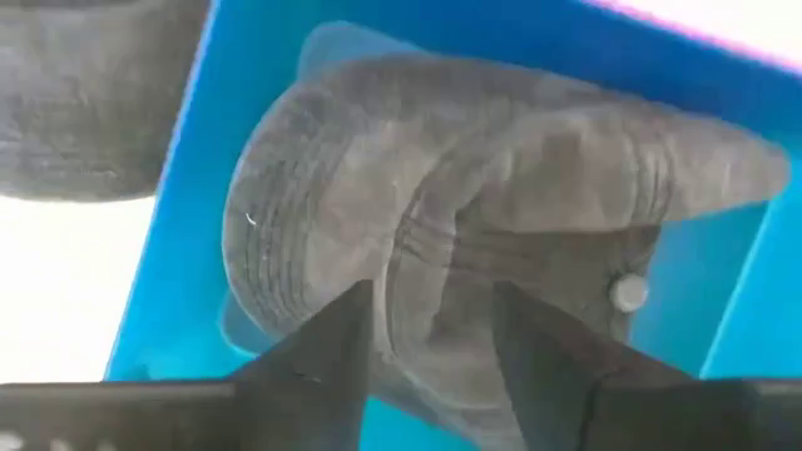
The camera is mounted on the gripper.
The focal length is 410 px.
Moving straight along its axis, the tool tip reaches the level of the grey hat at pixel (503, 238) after 4.5 centimeters.
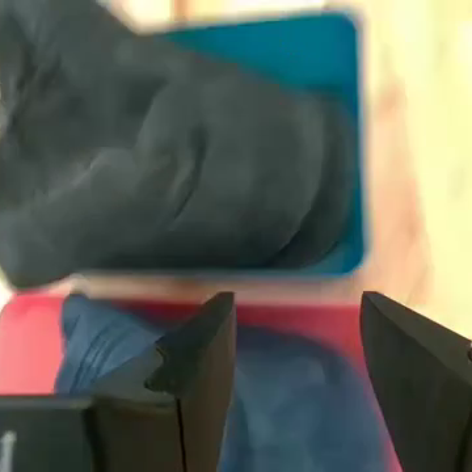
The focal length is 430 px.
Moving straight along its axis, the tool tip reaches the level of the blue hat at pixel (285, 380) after 10.3 centimeters.
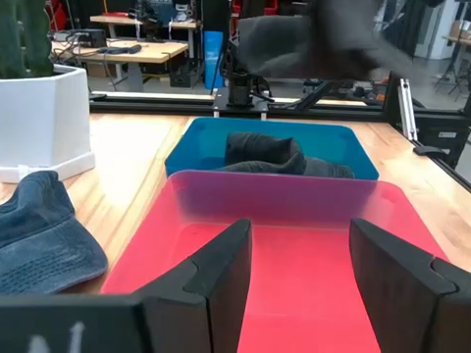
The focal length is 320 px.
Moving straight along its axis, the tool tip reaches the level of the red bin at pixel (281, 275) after 16.7 centimeters.
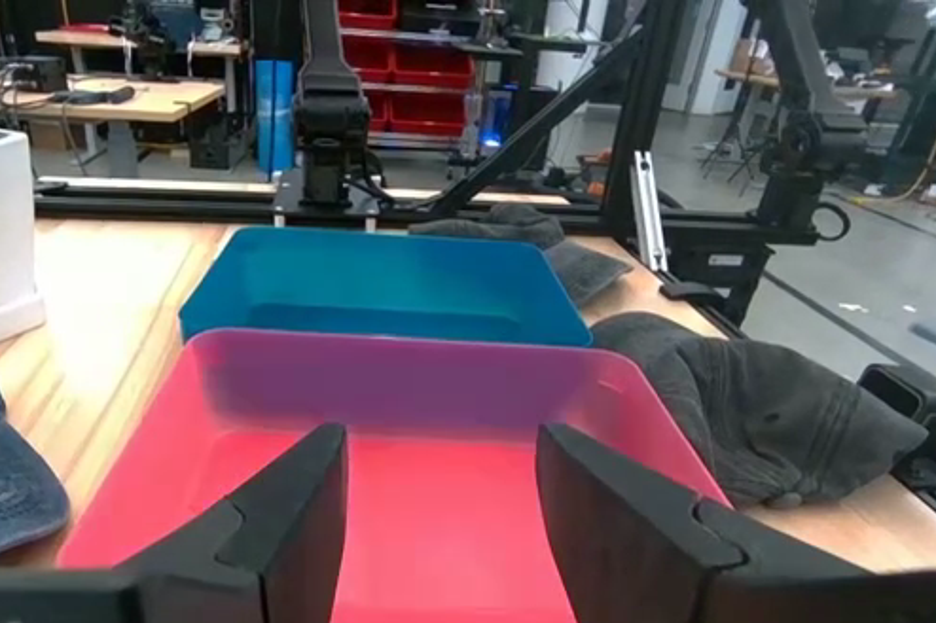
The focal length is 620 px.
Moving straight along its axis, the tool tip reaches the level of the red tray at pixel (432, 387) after 24.2 centimeters.
